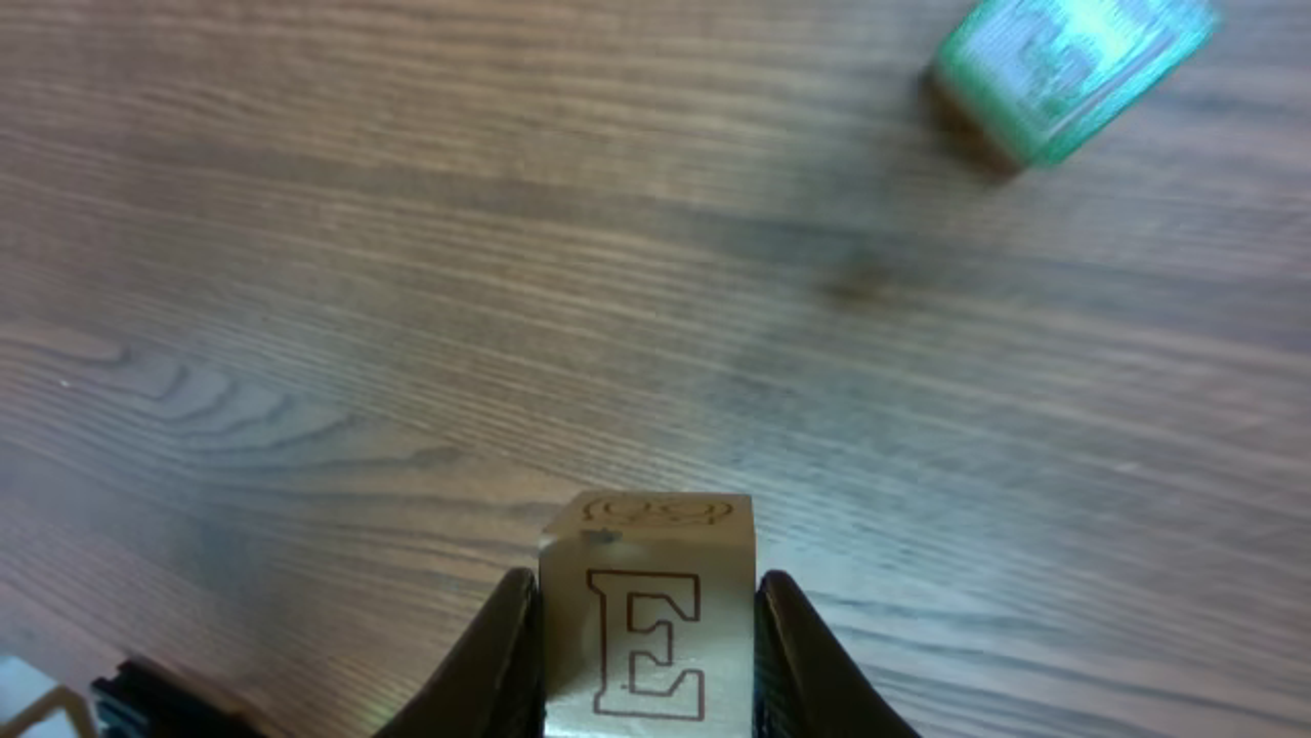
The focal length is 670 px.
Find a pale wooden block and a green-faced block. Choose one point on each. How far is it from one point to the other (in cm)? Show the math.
Pale wooden block: pixel (648, 554), depth ≈ 9.3 cm
Green-faced block: pixel (1049, 62), depth ≈ 10.9 cm
Offset in the image plane ≈ 10.1 cm
Depth offset = 10.9 - 9.3 = 1.6 cm
Total distance = √(offset in the image plane² + depth offset²) = √(10.1² + 1.6²) = 10.2 cm
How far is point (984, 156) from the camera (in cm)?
14.3
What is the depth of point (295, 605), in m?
0.298
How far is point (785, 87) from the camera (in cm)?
15.5
